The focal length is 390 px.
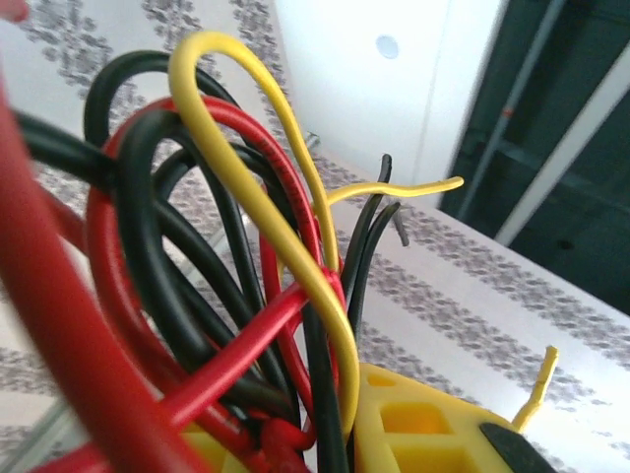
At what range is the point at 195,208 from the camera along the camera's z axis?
2.509 feet

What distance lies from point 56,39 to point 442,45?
1.708 m

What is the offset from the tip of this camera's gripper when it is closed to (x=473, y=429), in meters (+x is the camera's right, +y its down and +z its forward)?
(0.026, -0.004, -0.032)

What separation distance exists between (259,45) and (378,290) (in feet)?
1.655

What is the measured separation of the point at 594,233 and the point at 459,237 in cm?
244.5

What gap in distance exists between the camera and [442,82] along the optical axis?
1885 millimetres

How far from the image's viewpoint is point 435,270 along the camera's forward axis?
2.547ft

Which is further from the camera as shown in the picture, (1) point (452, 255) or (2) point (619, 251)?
(2) point (619, 251)

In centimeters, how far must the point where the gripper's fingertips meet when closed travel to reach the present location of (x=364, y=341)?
67.6

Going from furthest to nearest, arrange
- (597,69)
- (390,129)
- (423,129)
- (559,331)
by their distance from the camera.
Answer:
1. (390,129)
2. (423,129)
3. (597,69)
4. (559,331)

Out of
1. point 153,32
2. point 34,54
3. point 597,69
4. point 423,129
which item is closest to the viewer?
point 34,54

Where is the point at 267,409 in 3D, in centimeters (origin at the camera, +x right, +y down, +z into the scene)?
(-0.8, 3.2, 7.3)

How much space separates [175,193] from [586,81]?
190.2cm

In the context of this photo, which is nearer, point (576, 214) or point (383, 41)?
point (383, 41)

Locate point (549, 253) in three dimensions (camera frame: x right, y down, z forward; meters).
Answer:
(1.842, 0.107, 2.930)

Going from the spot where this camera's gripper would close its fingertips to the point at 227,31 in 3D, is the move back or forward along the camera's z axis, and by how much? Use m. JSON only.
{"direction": "forward", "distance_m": 0.510}

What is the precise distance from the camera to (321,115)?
2.702 metres

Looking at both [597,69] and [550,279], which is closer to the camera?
[550,279]

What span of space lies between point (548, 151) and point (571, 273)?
1.242 meters

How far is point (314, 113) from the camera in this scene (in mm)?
2734

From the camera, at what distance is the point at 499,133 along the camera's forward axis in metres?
2.132

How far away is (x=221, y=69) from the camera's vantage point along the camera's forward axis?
0.636 metres

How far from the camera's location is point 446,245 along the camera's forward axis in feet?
2.597

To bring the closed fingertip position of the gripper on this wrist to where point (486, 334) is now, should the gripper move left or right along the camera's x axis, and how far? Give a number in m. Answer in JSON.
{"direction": "right", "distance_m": 0.331}

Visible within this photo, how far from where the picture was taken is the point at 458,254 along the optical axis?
0.782 m

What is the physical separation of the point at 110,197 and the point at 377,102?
2.392 metres

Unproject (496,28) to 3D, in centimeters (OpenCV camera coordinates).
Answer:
(78.3, -88.0, 159.5)
